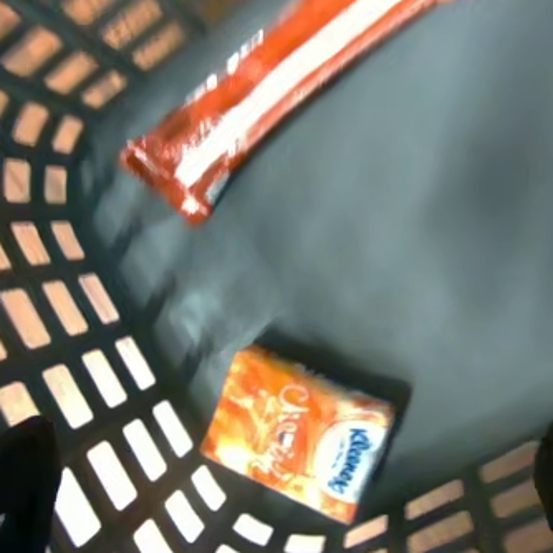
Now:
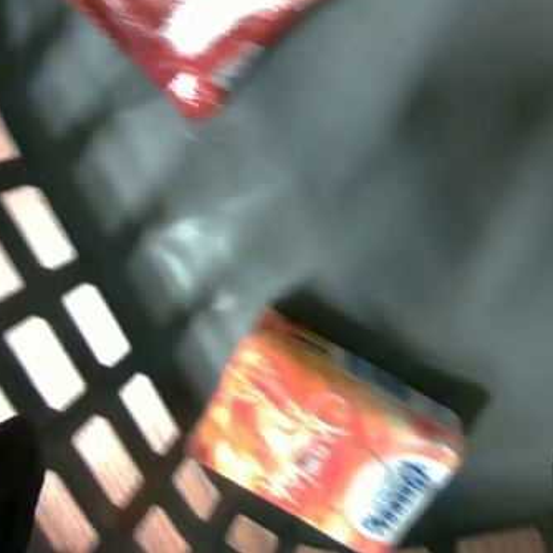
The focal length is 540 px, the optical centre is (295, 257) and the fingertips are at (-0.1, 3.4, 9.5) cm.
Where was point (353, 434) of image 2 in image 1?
[311, 409]
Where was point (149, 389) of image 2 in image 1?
[171, 412]
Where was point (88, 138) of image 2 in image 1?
[127, 246]
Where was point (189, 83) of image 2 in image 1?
[190, 203]
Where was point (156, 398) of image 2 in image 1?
[176, 419]
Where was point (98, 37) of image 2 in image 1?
[137, 183]
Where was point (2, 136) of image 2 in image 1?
[77, 244]
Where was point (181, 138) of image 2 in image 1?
[185, 238]
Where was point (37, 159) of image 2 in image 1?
[96, 260]
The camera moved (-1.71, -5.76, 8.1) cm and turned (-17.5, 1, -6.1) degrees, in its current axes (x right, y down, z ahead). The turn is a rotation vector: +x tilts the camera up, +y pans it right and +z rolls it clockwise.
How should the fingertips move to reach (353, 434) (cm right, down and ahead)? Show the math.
In image 1: (311, 409)
Lens distortion: small
Corrected for the turn = (311, 409) rotated by (17.5, -1, 6.1) degrees = (294, 241)
Parallax in y = 241 − 434 = -193 px
Pixels from centre = 241 − 257 = -16 px
Depth = (focal length × move down − pixels from centre × move ahead) ÷ parallax = (540 × (-5.76) − (-16) × 8.1) ÷ (-193) = (-3110.4 − (-129.6)) ÷ (-193) = -2980.8 ÷ (-193) = 15.4 cm
Right of the camera = (x − centre x) × depth ÷ focal length = (353 − 295) × 15.4 ÷ 540 = 1.7 cm
Down from the camera = (y − centre y) × depth ÷ focal length = (434 − 257) × 15.4 ÷ 540 = 5.0 cm
Offset = (right, down, depth) − fingertips = (1.7, 5.0, 15.4) − (-0.1, 3.4, 9.5) = (1.8, 1.6, 5.9) cm
Is that point where the fingertips would close? no
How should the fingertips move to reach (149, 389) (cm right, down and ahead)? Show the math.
In image 1: (171, 412)
Lens distortion: small
Corrected for the turn = (171, 412) rotated by (17.5, -1, 6.1) degrees = (159, 230)
Parallax in y = 230 − 389 = -159 px
Pixels from centre = 230 − 257 = -27 px
Depth = (focal length × move down − pixels from centre × move ahead) ÷ parallax = (540 × (-5.76) − (-27) × 8.1) ÷ (-159) = (-3110.4 − (-218.7)) ÷ (-159) = -2891.7 ÷ (-159) = 18.2 cm
Right of the camera = (x − centre x) × depth ÷ focal length = (149 − 295) × 18.2 ÷ 540 = -4.9 cm
Down from the camera = (y − centre y) × depth ÷ focal length = (389 − 257) × 18.2 ÷ 540 = 4.4 cm
Offset = (right, down, depth) − fingertips = (-4.9, 4.4, 18.2) − (-0.1, 3.4, 9.5) = (-4.8, 1.0, 8.7) cm
Is that point where the fingertips would close? no
